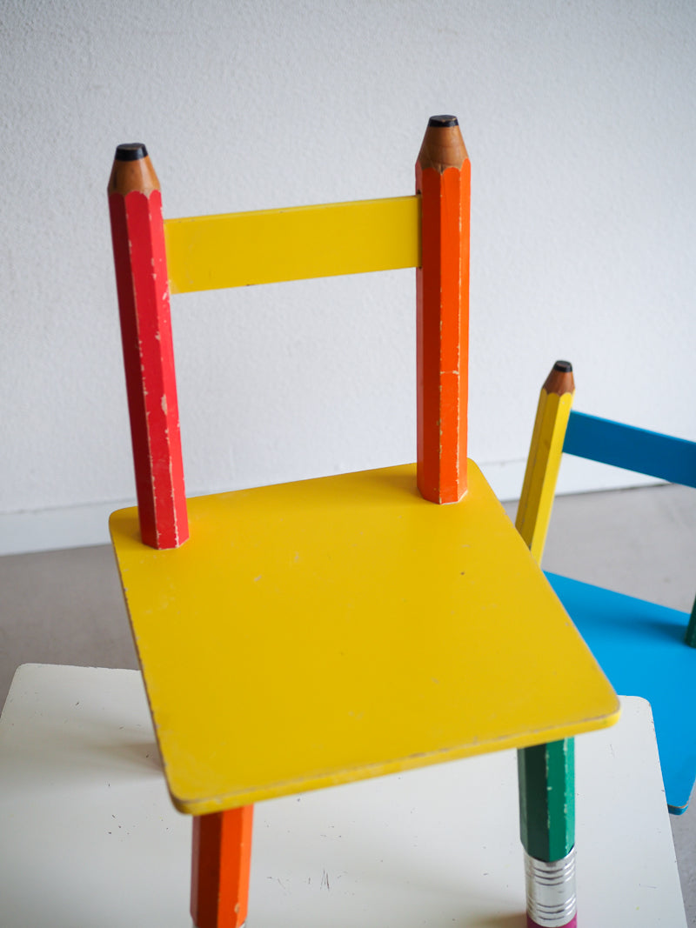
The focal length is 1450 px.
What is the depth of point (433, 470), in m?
1.281
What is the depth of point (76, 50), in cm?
183.5
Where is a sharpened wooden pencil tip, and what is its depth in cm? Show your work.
Position in the image: (442, 144)
Edges: (440, 172), (446, 116)
Span in pixels = sqrt((446 - 440)^2 + (172 - 116)^2) = 56 px
Physical span: about 4.6 cm
Depth = focal length * physical span / span in pixels = 1450 * 4.6 / 56 = 119.1 cm
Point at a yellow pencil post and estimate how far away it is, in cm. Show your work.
Position in the image: (545, 457)
Edges: (533, 557), (561, 361)
Span in pixels = sqrt((561 - 533)^2 + (557 - 361)^2) = 198 px
Physical span: about 21.1 cm
Depth = focal length * physical span / span in pixels = 1450 * 21.1 / 198 = 154.5 cm
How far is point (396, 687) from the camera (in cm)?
109.5
